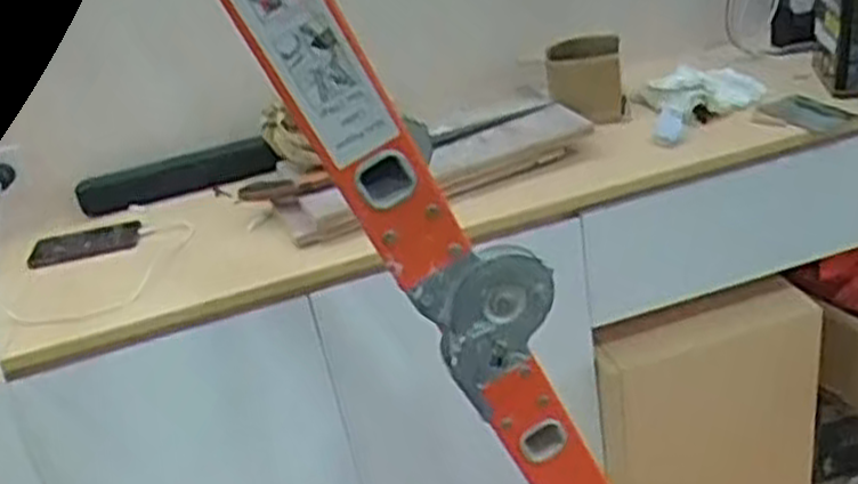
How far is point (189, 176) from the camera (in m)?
1.480
